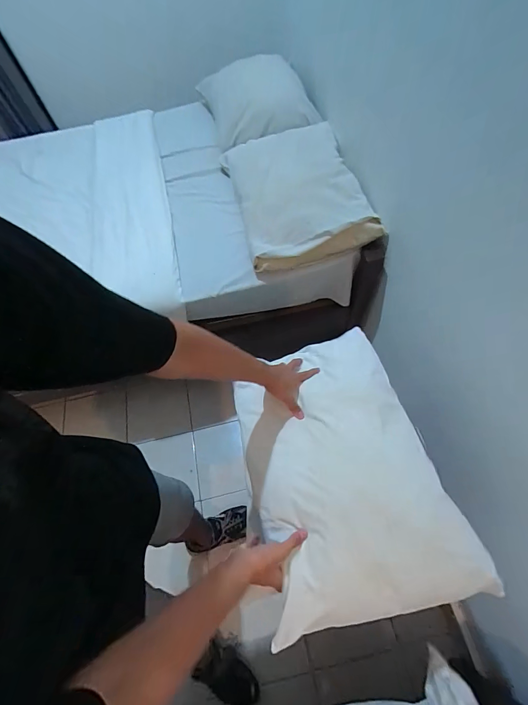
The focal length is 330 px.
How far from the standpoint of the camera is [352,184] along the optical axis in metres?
1.060

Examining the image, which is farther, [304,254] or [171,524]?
[304,254]

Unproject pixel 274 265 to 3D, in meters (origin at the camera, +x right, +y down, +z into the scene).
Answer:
(0.033, -0.267, 1.023)

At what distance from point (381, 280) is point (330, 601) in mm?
936

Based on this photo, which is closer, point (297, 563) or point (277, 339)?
point (297, 563)

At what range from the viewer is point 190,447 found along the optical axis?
148.5 centimetres

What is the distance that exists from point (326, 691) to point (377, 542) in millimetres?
946

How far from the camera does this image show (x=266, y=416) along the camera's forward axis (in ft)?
2.580

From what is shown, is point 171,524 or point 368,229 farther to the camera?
point 368,229

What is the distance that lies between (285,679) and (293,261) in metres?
1.406

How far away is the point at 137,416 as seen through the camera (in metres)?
1.735

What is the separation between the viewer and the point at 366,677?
3.608 ft

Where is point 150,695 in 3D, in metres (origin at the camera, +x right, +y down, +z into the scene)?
(-0.119, 0.357, 0.348)

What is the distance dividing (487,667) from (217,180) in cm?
184.9

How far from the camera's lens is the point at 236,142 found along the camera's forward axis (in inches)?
48.91

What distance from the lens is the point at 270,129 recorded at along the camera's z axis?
4.381 ft

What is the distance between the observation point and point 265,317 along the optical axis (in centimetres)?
127.7

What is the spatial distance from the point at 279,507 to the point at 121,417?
4.247 ft

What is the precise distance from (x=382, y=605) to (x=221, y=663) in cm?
88.6

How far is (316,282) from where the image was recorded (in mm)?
1133

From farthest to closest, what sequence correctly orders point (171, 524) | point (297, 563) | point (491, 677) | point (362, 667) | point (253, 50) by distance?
1. point (253, 50)
2. point (362, 667)
3. point (491, 677)
4. point (171, 524)
5. point (297, 563)

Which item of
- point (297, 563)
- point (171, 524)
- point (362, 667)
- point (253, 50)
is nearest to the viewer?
point (297, 563)

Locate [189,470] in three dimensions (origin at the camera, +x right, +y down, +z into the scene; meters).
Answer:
(-0.320, 0.508, 1.439)
